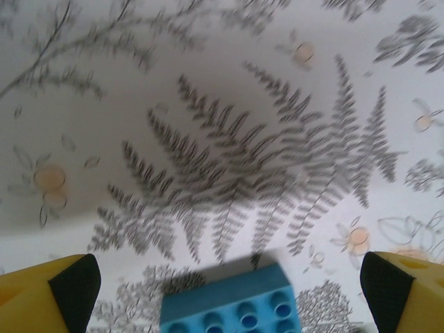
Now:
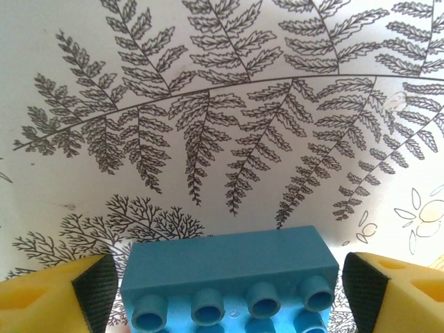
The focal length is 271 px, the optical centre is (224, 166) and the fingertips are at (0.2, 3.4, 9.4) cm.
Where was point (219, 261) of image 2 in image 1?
[217, 297]
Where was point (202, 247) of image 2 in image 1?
[206, 290]
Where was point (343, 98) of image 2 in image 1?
[270, 182]
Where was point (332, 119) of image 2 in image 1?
[267, 195]
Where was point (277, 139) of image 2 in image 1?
[237, 213]
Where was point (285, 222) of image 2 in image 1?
[258, 263]
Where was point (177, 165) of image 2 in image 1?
[181, 241]
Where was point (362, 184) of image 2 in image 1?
[301, 228]
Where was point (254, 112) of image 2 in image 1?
[219, 201]
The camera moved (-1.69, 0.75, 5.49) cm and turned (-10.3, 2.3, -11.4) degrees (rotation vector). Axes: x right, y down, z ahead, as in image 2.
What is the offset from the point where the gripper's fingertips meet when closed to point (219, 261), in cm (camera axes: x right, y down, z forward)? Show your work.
Match in image 1: (217, 297)
Lens distortion: small
Corrected for the turn = (217, 297) rotated by (10.3, -2.3, 11.4) degrees = (187, 237)
Parallax in x = 187 - 219 = -32 px
Pixels from centre = 187 - 224 = -37 px
Depth = (focal length · move right - pixels from centre · move ahead) / parallax = (271 · (-1.69) - (-37) · 5.49) / (-32) = (-457.99 - (-203.13)) / (-32) = -254.86 / (-32) = 8.0 cm
Right of the camera = (x - centre x) · depth / focal length = (219 - 224) · 8.0 / 271 = -0.1 cm
Down from the camera = (y - centre y) · depth / focal length = (261 - 166) · 8.0 / 271 = 2.8 cm
Offset = (right, down, depth) - fingertips = (-0.1, 2.8, 8.0) - (0.2, 3.4, 9.4) = (-0.3, -0.6, -1.4) cm
If I closed now, would that point be between the fingertips? maybe
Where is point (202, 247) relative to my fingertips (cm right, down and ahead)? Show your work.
Match in image 1: (206, 290)
Lens distortion: small
Corrected for the turn = (206, 290) rotated by (10.3, -2.3, 11.4) degrees = (178, 229)
Parallax in x = 178 - 202 = -24 px
Pixels from centre = 178 - 224 = -46 px
Depth = (focal length · move right - pixels from centre · move ahead) / parallax = (271 · (-1.69) - (-46) · 5.49) / (-24) = (-457.99 - (-252.54)) / (-24) = -205.45 / (-24) = 8.6 cm
Right of the camera = (x - centre x) · depth / focal length = (202 - 224) · 8.6 / 271 = -0.7 cm
Down from the camera = (y - centre y) · depth / focal length = (247 - 166) · 8.6 / 271 = 2.6 cm
Offset = (right, down, depth) - fingertips = (-0.7, 2.6, 8.6) - (0.2, 3.4, 9.4) = (-0.9, -0.8, -0.8) cm
If I closed now, would that point be between the fingertips? maybe
